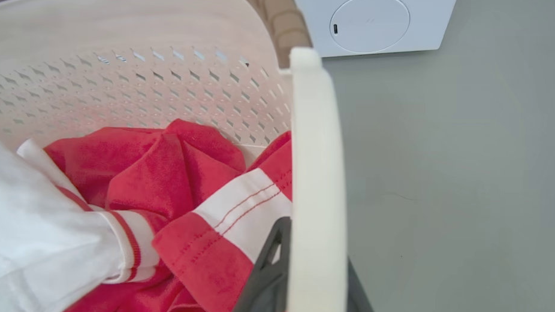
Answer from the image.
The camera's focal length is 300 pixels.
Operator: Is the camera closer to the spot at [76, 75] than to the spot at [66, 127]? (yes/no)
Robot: yes
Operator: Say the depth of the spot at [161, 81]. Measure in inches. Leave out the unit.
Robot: 7.7
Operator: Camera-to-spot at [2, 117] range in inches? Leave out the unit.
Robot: 8.6
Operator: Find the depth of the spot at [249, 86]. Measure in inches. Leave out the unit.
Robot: 6.9
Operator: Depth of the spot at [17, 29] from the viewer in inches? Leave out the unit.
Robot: 6.6
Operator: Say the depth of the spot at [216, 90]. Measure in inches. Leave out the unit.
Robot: 7.4
